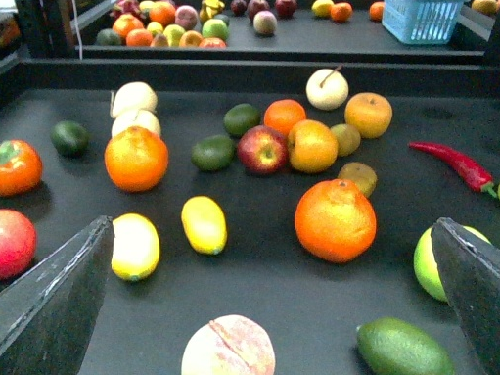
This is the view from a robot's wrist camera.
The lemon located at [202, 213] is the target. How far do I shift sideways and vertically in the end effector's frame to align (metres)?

Left: 0.059 metres, down: 0.281 metres.

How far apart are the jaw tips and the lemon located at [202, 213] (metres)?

0.446 metres.

